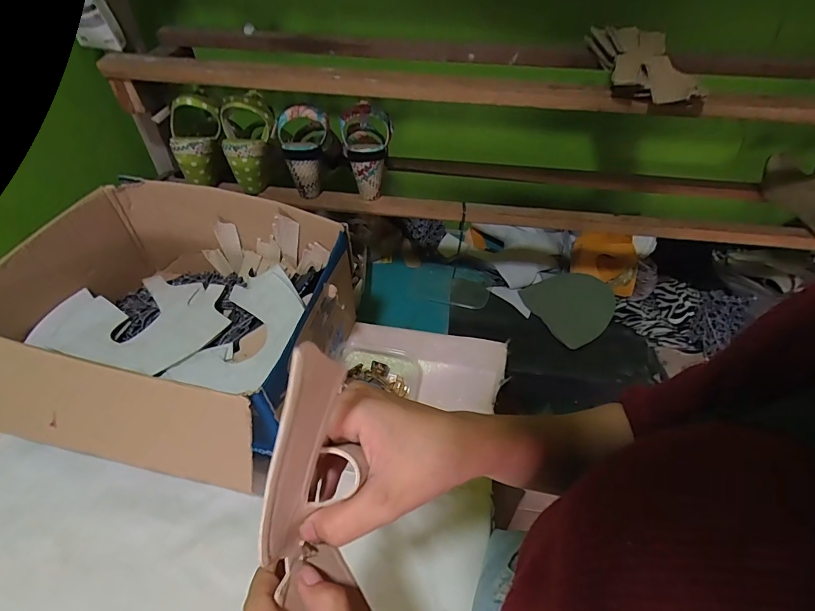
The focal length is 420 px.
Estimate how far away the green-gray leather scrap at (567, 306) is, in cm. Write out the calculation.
Edge pixels: (543, 279), (599, 336)
Actual size ≈ 16.4 cm
Apparent size = √((599 - 543)² + (336 - 279)²) = 80 px
Depth = focal length × actual size / apparent size = 420 × 16.4 / 80 = 86.1 cm
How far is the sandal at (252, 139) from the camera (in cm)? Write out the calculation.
Edge pixels: (249, 91), (256, 194)
Actual size ≈ 16.9 cm
Apparent size = √((256 - 249)² + (194 - 91)²) = 103 px
Depth = focal length × actual size / apparent size = 420 × 16.9 / 103 = 68.9 cm
